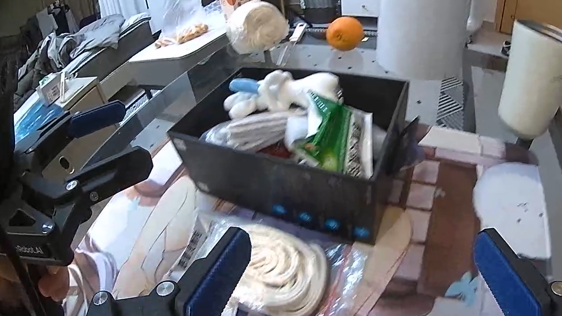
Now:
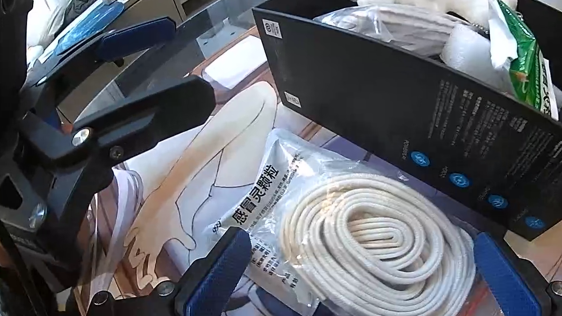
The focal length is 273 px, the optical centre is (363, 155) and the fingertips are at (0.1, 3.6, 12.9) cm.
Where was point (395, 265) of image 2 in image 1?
[271, 274]
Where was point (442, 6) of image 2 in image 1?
[284, 103]
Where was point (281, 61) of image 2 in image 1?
[189, 163]
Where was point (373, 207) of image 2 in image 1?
[252, 243]
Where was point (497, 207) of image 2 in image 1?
[334, 228]
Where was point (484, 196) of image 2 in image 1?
[323, 223]
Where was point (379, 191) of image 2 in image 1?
[257, 235]
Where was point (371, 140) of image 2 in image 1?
[254, 203]
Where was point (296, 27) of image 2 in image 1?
[191, 143]
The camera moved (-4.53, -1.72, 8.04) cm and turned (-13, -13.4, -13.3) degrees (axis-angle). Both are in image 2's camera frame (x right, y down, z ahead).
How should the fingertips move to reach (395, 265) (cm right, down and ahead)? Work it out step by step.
Same point in image 1: (271, 274)
Lens distortion: too large to triangulate
Estimated depth ≈ 10.3 cm
Right of the camera ≈ 1.3 cm
Down from the camera ≈ 4.4 cm
Offset = (right, down, depth) - fingertips = (1.3, 4.4, 10.3) - (0.1, 3.6, 12.9) = (1.2, 0.8, -2.6) cm
If I closed now, would that point be between the fingertips? maybe
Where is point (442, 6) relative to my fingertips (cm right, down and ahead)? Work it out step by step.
Same point in image 1: (284, 103)
Lens distortion: too large to triangulate
Estimated depth ≈ 14.1 cm
Right of the camera ≈ 4.7 cm
Down from the camera ≈ -8.9 cm
Offset = (right, down, depth) - fingertips = (4.7, -8.9, 14.1) - (0.1, 3.6, 12.9) = (4.6, -12.5, 1.2) cm
If I closed now, would that point be between the fingertips? no
